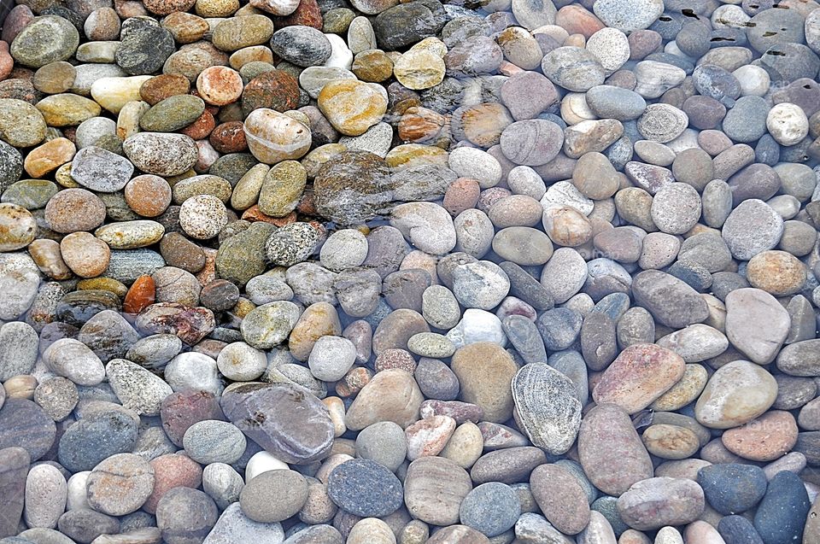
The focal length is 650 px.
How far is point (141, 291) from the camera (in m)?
2.375
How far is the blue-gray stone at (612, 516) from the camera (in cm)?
193.1
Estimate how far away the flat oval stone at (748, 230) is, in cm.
252.1
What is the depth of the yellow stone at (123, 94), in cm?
287.6
